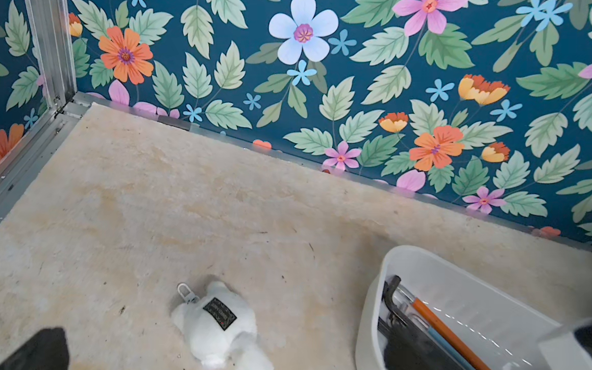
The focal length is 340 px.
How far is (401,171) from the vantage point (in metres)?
0.596

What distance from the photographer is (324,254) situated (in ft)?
1.544

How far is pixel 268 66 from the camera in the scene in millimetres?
478

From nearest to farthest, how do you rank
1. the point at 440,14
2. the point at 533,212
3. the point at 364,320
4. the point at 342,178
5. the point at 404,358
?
the point at 404,358, the point at 364,320, the point at 440,14, the point at 342,178, the point at 533,212

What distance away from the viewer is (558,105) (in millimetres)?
512

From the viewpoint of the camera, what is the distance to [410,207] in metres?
0.590

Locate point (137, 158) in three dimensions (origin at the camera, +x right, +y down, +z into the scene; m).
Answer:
(-0.228, -0.035, 0.459)

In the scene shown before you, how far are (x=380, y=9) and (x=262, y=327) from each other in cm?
37.5

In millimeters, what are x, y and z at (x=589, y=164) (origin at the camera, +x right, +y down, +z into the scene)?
(412, -33, 574)

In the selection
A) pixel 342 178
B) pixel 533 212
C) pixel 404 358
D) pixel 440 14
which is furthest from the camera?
pixel 533 212

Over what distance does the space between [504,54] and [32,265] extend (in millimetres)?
598

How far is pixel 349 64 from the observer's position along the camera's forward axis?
477 millimetres

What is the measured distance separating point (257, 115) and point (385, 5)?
0.740 ft

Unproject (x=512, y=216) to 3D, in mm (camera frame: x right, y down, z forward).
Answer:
(350, 44, 650)

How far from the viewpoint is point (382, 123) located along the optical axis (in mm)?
538

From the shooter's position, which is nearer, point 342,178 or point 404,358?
point 404,358

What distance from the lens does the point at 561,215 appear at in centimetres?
64.3

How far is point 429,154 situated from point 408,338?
18.73 inches

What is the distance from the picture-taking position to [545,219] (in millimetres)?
652

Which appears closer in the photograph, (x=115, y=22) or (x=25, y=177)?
(x=25, y=177)

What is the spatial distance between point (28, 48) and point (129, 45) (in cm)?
13.9

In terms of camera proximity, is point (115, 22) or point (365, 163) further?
point (365, 163)

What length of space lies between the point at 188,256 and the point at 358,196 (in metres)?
0.284
